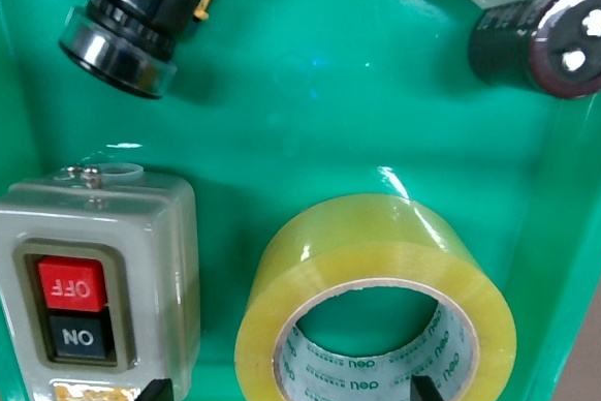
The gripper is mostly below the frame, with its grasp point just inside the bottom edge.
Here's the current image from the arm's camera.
Distance from the claw tips to the green tray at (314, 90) is estimated at five inches.
